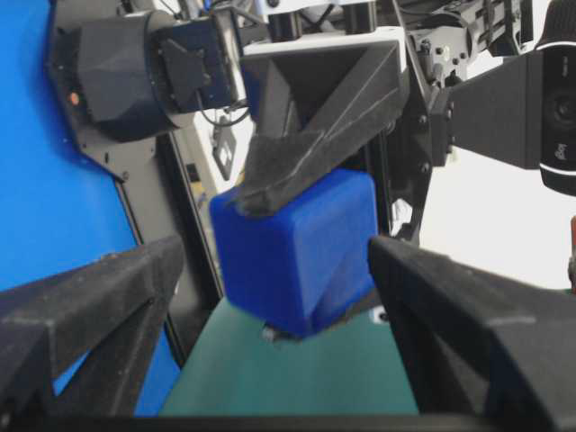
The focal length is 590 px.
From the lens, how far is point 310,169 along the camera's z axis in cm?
18.0

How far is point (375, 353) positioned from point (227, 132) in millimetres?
560

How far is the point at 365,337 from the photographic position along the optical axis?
2.505ft

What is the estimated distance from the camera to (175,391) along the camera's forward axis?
0.704 meters

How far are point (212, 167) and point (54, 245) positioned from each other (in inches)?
21.12

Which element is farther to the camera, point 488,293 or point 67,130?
point 67,130

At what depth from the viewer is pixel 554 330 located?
87 millimetres

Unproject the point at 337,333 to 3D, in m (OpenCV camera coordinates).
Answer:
(0.072, 0.147, 0.782)

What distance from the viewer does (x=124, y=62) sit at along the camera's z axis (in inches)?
21.77

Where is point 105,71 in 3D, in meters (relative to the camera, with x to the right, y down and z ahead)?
(-0.169, -0.144, 0.555)

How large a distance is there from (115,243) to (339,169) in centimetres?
46.9

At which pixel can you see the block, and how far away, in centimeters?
[296, 248], 16.8 centimeters

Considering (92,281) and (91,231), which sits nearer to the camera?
(92,281)

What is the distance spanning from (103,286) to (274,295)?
76 mm

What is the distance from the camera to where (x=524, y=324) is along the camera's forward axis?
0.090 meters

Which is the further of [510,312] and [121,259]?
[121,259]

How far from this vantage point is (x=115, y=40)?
1.829 ft

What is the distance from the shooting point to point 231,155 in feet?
3.716
